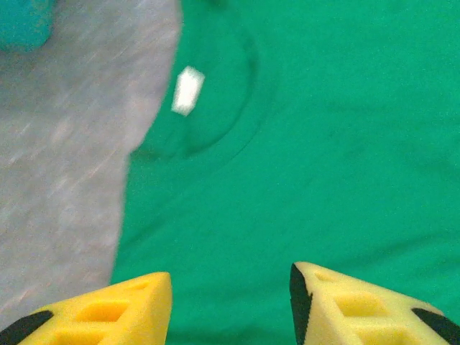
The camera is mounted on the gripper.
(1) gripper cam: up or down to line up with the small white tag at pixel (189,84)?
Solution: Up.
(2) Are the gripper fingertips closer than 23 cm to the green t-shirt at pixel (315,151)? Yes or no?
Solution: yes
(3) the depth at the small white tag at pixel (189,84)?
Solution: It's roughly 25.1 cm from the lens.
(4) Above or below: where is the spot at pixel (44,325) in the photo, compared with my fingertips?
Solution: The spot at pixel (44,325) appears below the fingertips in the photo.
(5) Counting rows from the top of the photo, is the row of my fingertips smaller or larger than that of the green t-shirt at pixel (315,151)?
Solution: The row number is larger for the fingertips.
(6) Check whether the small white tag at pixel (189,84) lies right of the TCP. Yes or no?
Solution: no
